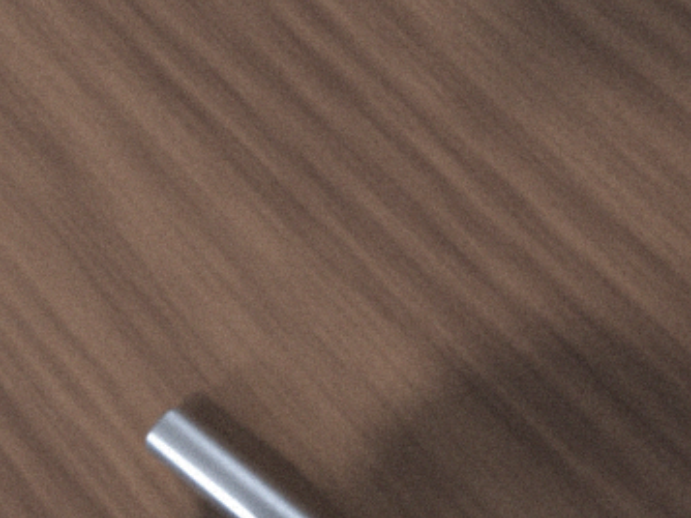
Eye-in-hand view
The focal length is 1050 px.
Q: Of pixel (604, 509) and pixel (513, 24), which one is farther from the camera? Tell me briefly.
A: Measured from the camera, the farther of pixel (513, 24) and pixel (604, 509) is pixel (513, 24).
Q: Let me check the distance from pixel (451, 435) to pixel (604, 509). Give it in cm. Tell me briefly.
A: The real-world distance between pixel (451, 435) and pixel (604, 509) is approximately 2.0 centimeters.
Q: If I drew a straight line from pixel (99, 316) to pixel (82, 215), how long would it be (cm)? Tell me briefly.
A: Taking depth into account, pixel (99, 316) and pixel (82, 215) are 1.5 centimeters apart.
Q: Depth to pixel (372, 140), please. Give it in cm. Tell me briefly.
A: Along the camera's viewing axis, pixel (372, 140) is 14.2 centimeters out.
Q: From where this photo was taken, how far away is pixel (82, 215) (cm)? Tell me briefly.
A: The distance from the camera to pixel (82, 215) is 14.5 centimeters.
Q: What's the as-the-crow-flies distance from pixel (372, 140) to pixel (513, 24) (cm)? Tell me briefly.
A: A string stretched from pixel (372, 140) to pixel (513, 24) would measure 2.6 centimeters.
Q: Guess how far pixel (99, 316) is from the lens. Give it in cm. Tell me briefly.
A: From the viewpoint of this photo, pixel (99, 316) is 13.9 centimeters away.
